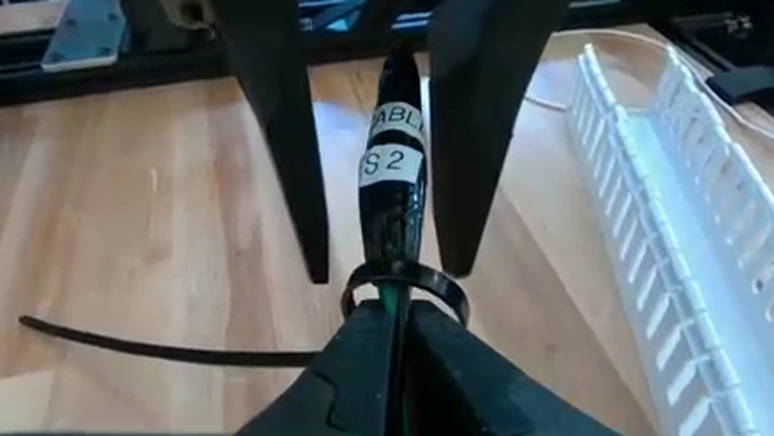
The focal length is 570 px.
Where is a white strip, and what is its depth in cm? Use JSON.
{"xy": [392, 161], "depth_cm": 11.9}
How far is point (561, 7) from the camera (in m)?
0.122
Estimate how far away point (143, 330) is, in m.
0.247
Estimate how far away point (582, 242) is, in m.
0.275
